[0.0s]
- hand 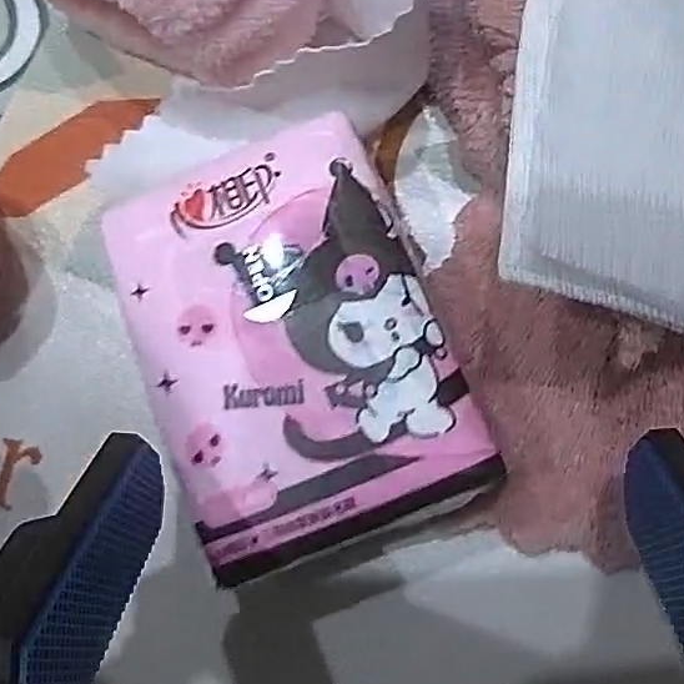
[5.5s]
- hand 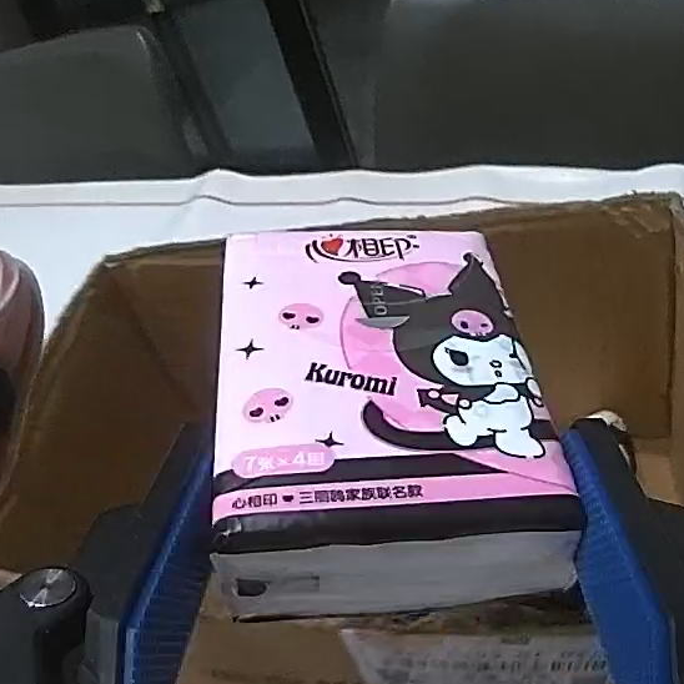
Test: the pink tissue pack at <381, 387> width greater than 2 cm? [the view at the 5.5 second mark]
Yes.
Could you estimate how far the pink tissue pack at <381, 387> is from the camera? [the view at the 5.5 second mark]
That's 11 cm.
